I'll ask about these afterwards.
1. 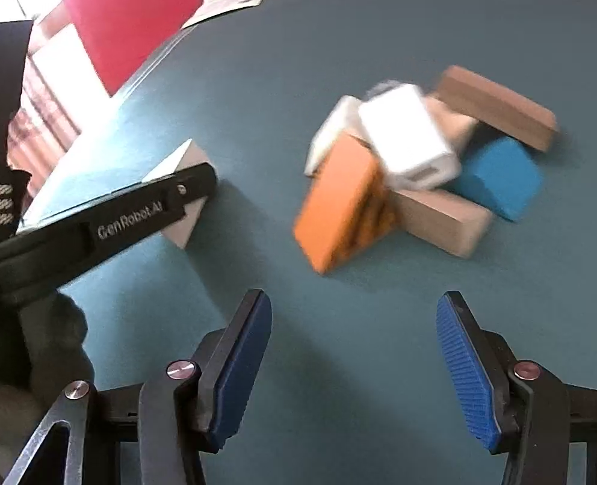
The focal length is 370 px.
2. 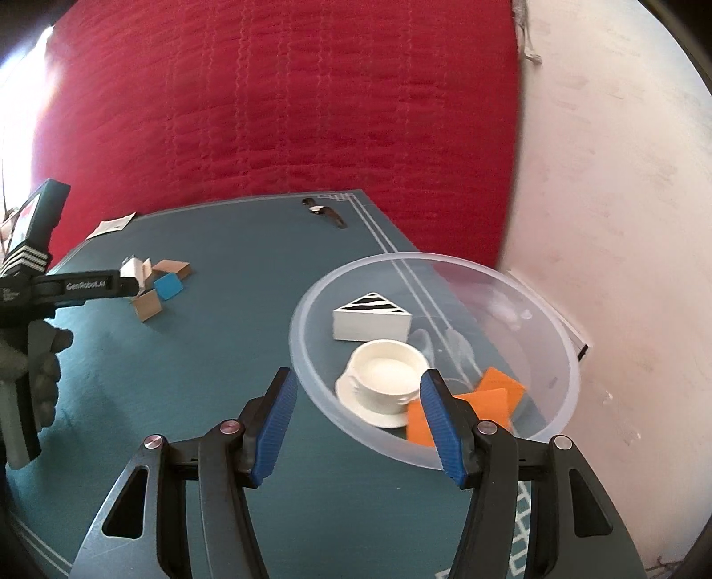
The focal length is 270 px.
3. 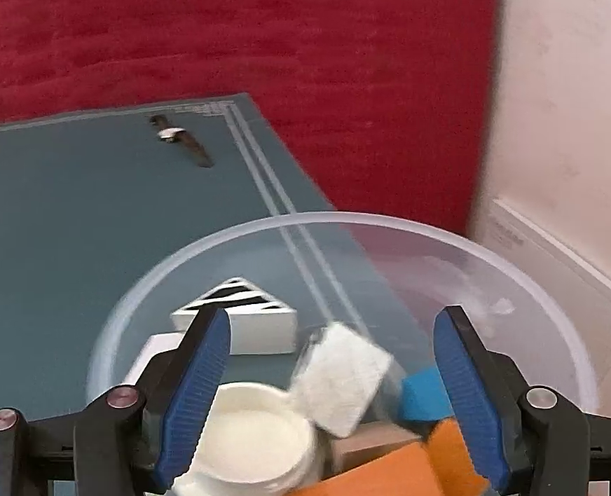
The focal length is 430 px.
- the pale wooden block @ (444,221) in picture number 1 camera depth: 13.6 centimetres.
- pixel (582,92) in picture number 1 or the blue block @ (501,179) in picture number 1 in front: The blue block @ (501,179) in picture number 1.
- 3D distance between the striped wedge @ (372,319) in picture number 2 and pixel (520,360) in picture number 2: 13.8 centimetres.
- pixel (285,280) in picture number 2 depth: 30.3 centimetres.
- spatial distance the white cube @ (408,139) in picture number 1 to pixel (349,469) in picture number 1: 13.4 centimetres.
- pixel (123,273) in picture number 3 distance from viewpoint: 27.5 centimetres.
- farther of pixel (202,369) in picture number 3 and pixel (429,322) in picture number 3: Pixel (429,322) in picture number 3.
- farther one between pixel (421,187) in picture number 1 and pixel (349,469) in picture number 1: Pixel (421,187) in picture number 1.
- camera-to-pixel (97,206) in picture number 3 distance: 35.0 centimetres.
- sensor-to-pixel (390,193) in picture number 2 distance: 68.2 centimetres.
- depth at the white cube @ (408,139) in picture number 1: 14.7 centimetres.
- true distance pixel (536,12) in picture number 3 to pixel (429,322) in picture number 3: 70.9 centimetres.
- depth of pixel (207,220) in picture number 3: 33.6 centimetres.
